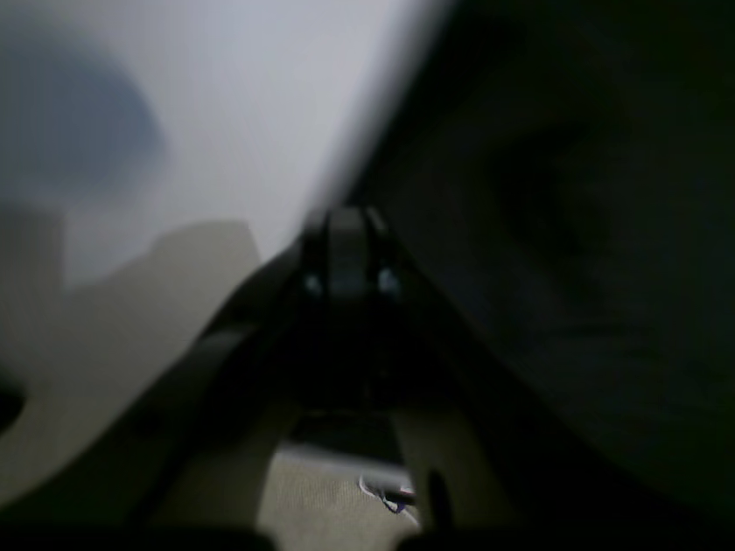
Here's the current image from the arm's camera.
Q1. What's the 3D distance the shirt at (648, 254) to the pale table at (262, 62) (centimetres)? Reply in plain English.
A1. It comes to 16.2 centimetres.

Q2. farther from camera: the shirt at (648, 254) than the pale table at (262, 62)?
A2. yes

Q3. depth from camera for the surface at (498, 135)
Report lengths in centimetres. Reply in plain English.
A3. It's 17.2 centimetres away.

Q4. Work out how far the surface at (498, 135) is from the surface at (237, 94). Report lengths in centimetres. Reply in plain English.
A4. It comes to 9.2 centimetres.

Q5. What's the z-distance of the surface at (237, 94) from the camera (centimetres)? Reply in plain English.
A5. Roughly 15.9 centimetres from the viewpoint.

